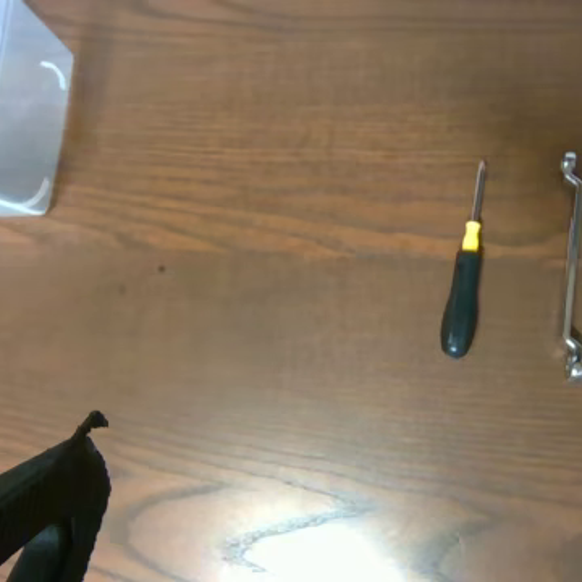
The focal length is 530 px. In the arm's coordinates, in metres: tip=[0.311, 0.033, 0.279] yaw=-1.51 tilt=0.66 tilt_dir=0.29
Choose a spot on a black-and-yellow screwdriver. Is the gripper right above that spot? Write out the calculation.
Black-and-yellow screwdriver: pixel (461, 306)
Spot straight below the gripper: (423, 423)
Gap right in the image ≈ 0.029 m
Gap up in the image ≈ 0.080 m
Image right, in the arm's axes = (cos(yaw), sin(yaw)) = (cos(-1.51), sin(-1.51)) = (0.061, -0.998)
Image up, in the arm's axes = (-sin(yaw), cos(yaw)) = (0.998, 0.061)
Move = gap right · image right + gap up · image up = 0.029 · (0.061, -0.998) + 0.080 · (0.998, 0.061) = (0.082, -0.024) m
Target = tip + move = (0.311, 0.033) + (0.082, -0.024) = (0.393, 0.009) m
Length of the move = √(0.082² + (-0.024)²) = 0.085 m
Lined up (within 0.02 m)? 0.085 ≥ 0.02, so no
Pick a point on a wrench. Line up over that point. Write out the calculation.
Wrench: pixel (576, 353)
Spot straight below the gripper: (423, 423)
Gap right in the image ≈ 0.105 m
Gap up in the image ≈ 0.049 m
Image right, in the arm's axes = (cos(yaw), sin(yaw)) = (cos(-1.51), sin(-1.51)) = (0.061, -0.998)
Image up, in the arm's axes = (-sin(yaw), cos(yaw)) = (0.998, 0.061)
Move = gap right · image right + gap up · image up = 0.105 · (0.061, -0.998) + 0.049 · (0.998, 0.061) = (0.055, -0.102) m
Target = tip + move = (0.311, 0.033) + (0.055, -0.102) = (0.366, -0.069) m
Length of the move = √(0.055² + (-0.102)²) = 0.116 m
Lined up before moving (within 0.02 m)? 0.116 ≥ 0.02, so no
